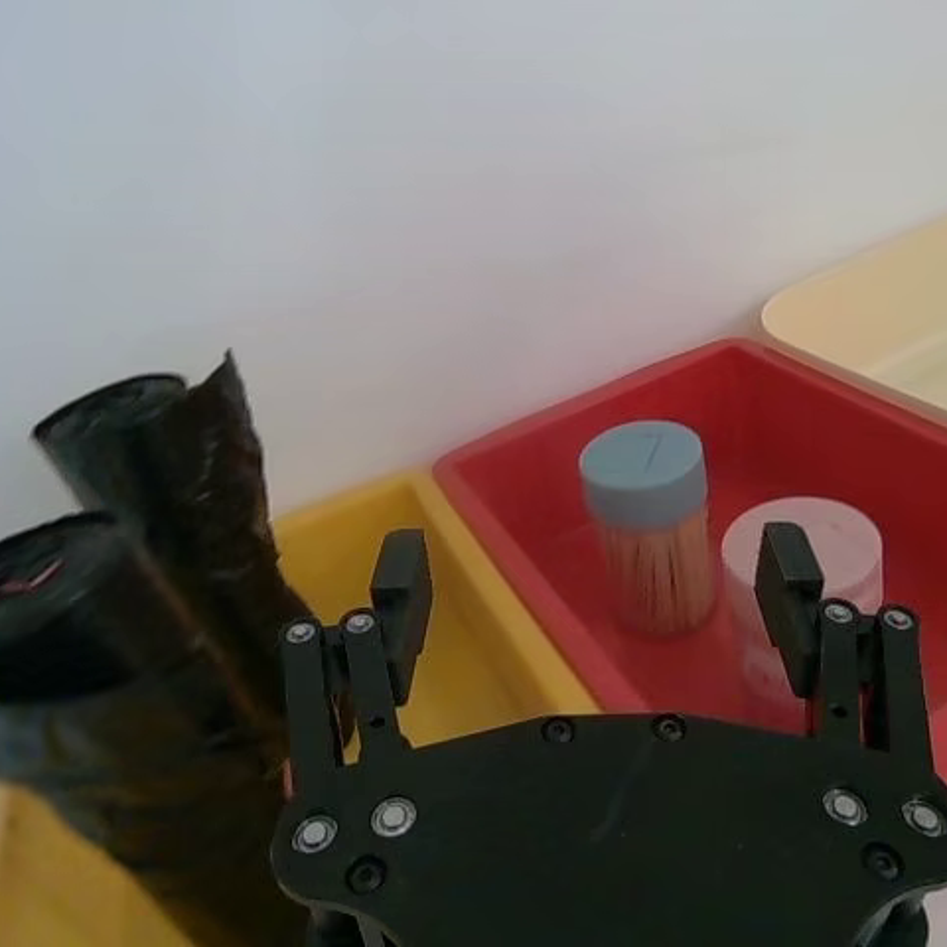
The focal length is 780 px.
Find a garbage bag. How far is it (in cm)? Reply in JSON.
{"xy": [89, 699], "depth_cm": 14.9}
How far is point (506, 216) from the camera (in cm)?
35.6
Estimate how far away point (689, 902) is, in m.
0.09
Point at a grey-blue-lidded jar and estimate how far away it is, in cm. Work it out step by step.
Position in the image: (642, 472)
Opposite edges: (637, 423), (664, 636)
Size in the image = sqrt((664 - 637)^2 + (636 - 423)^2) = 215 px
Real size ≈ 9.2 cm
Depth = focal length * real size / size in the image = 780 * 9.2 / 215 = 33.4 cm
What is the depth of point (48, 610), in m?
0.15
